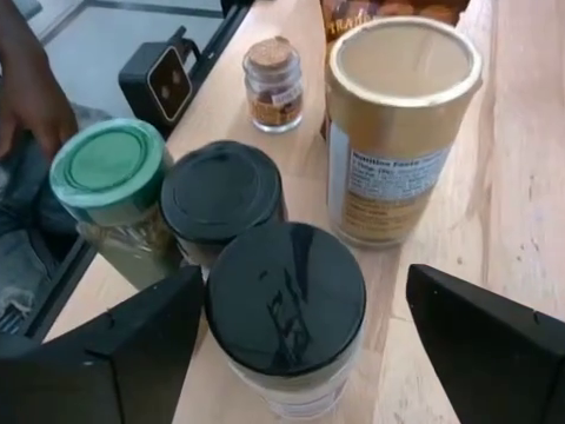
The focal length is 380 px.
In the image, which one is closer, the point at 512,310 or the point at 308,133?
the point at 512,310

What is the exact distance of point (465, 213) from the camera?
0.242 metres

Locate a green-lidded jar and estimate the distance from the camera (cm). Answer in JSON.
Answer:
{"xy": [108, 177], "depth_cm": 14.0}

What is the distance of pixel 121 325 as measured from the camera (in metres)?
0.067

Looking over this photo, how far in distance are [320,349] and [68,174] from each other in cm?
11.2

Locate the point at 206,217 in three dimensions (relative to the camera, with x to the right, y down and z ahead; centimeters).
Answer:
(-2.5, 0.2, 12.6)

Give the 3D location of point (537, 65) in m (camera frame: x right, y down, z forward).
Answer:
(0.201, -0.116, 0.309)

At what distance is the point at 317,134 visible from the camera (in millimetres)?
288

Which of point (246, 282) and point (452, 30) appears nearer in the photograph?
point (246, 282)

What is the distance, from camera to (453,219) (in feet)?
0.789

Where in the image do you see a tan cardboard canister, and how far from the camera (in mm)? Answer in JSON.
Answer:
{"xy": [399, 130], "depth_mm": 149}

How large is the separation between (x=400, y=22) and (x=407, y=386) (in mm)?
170

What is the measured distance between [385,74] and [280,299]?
10.3 centimetres

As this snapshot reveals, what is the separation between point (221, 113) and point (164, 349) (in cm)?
26.0

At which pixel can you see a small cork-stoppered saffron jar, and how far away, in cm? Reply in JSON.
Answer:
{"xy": [273, 81], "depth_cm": 25.7}

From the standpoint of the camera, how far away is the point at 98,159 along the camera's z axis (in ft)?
0.473

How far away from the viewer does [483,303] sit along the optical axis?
0.261 ft

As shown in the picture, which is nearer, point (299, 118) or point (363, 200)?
point (363, 200)

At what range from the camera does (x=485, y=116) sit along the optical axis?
28.5cm

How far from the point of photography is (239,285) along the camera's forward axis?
0.103 meters
